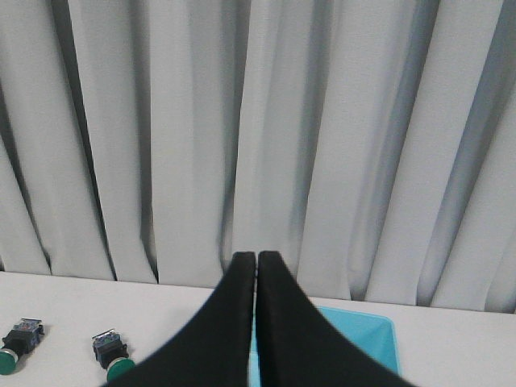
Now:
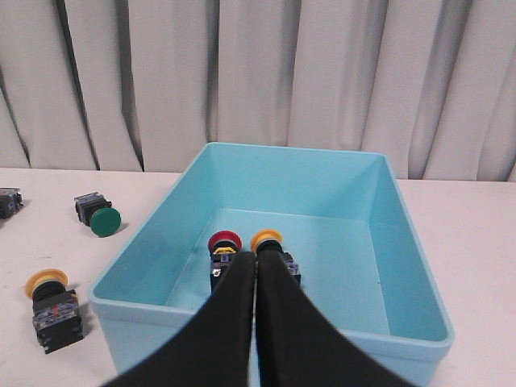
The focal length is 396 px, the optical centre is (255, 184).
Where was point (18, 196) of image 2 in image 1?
[40, 326]
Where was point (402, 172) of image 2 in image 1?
[410, 298]
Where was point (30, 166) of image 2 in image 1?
[51, 273]
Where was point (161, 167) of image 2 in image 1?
[174, 281]
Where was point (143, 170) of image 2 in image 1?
[158, 282]
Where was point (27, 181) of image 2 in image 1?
[48, 296]
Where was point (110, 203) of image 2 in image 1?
[125, 348]
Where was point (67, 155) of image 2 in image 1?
[86, 266]
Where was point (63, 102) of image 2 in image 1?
[85, 225]
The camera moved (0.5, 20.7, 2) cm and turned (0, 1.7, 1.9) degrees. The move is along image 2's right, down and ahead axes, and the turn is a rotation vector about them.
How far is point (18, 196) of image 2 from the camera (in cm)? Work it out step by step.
Same point in image 1: (40, 326)
Lens distortion: small
With the camera's turn undone = (40, 326) rotated by (0, -1.7, -1.9) degrees = (29, 336)
Shift in y = 336 - 196 = 140 px
Pixels from centre = 336 - 184 = 152 px
Depth = (focal length * move down - pixels from centre * move ahead) / shift = (396 * 20.7 - 152 * 2) / 140 = (8197.2 - 304) / 140 = 7893.2 / 140 = 56.4 cm
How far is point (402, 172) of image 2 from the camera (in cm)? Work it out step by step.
Same point in image 1: (410, 298)
Lens distortion: small
With the camera's turn undone = (410, 298) rotated by (0, -1.7, -1.9) degrees = (400, 292)
Shift in y = 292 - 172 = 120 px
Pixels from centre = 292 - 184 = 108 px
Depth = (focal length * move down - pixels from centre * move ahead) / shift = (396 * 20.7 - 108 * 2) / 120 = (8197.2 - 216) / 120 = 7981.2 / 120 = 66.5 cm
